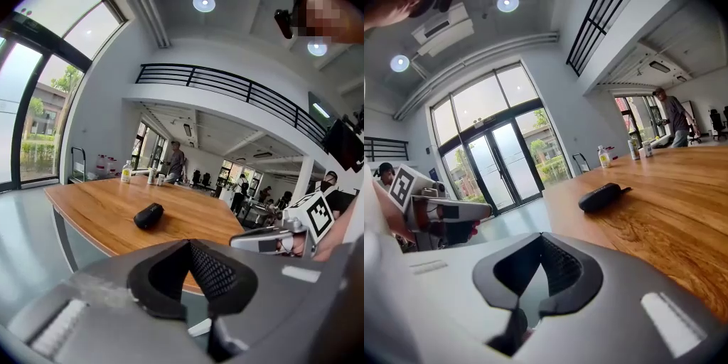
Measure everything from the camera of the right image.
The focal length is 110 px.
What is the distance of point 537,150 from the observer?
3034 mm

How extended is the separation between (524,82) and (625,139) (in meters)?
3.515

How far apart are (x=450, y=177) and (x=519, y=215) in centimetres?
258.8

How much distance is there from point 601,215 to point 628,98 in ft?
16.108

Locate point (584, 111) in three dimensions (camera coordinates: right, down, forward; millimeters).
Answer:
(1068, -1901, 2546)

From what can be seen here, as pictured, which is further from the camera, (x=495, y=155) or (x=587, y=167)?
(x=495, y=155)

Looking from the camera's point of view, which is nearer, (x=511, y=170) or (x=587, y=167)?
(x=587, y=167)

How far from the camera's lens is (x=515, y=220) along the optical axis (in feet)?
7.690

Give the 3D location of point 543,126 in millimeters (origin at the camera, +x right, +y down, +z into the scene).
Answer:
(-65, -1628, 2925)

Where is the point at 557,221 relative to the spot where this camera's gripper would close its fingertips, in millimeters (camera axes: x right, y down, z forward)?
(53, 87, 258)

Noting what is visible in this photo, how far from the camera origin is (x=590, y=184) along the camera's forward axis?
59.0cm

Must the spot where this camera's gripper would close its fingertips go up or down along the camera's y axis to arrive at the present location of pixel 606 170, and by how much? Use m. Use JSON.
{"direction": "up", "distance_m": 0.132}

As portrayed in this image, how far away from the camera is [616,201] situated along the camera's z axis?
331 mm

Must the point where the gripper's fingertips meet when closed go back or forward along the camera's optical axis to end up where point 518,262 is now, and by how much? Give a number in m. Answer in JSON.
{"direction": "back", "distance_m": 0.033}

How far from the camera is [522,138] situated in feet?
9.494

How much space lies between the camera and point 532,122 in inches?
113.11

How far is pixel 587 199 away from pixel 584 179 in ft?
1.284

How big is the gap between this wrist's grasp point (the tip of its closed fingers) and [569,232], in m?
0.216

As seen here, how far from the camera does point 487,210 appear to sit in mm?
146

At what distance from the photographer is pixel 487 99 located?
2.523m

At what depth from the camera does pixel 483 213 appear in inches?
5.61

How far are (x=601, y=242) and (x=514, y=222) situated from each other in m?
2.356

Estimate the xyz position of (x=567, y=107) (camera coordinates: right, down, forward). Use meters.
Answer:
(0.590, -1.972, 2.504)

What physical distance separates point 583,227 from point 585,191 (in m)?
0.271
